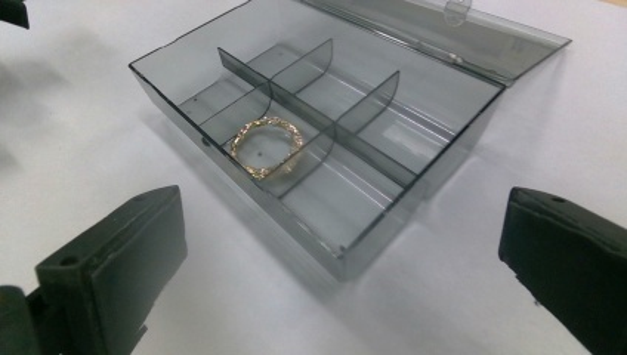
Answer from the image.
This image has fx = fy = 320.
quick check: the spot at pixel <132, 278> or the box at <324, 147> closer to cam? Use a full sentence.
Of the spot at pixel <132, 278> and the box at <324, 147>, the shallower in depth is the spot at pixel <132, 278>.
